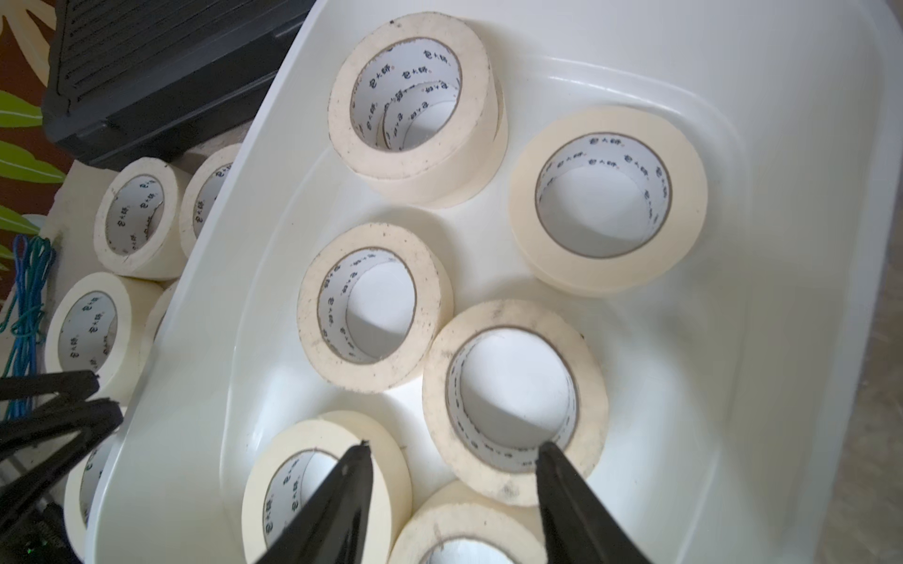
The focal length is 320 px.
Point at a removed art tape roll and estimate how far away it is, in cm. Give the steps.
Pixel: (609, 137)
Edges: (583, 111), (633, 285)
Apparent span = √((633 - 583)² + (285 - 111)²) = 181 px
True span ≈ 11.3 cm
Distance from the camera = focal length · true span / apparent span = 320 · 11.3 / 181 = 20.0 cm
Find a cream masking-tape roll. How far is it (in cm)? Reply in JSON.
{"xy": [136, 222], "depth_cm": 35.2}
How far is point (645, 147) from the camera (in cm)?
20.1
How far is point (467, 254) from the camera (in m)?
0.254
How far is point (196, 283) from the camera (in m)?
0.211
